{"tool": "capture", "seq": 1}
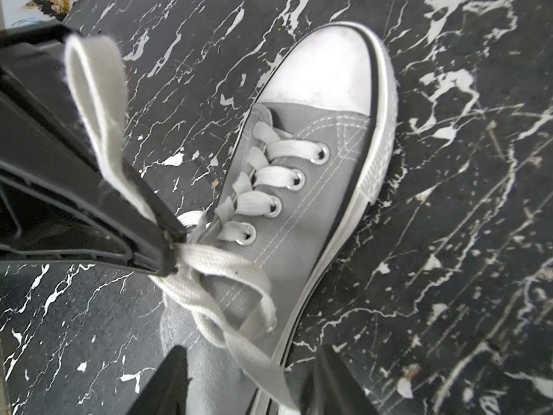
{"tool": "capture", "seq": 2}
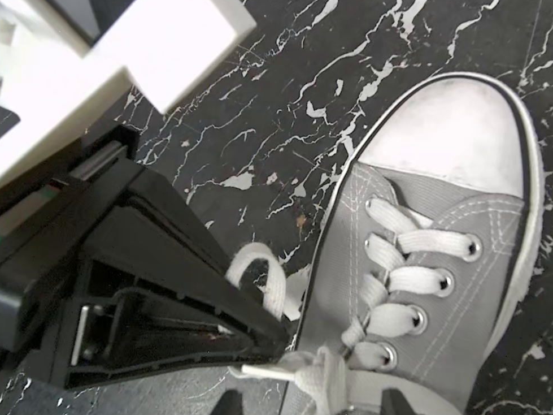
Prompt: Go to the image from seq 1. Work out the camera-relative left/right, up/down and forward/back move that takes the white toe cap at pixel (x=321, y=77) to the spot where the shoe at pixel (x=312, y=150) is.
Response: 0.7 cm left, 3.6 cm down, 1.3 cm back

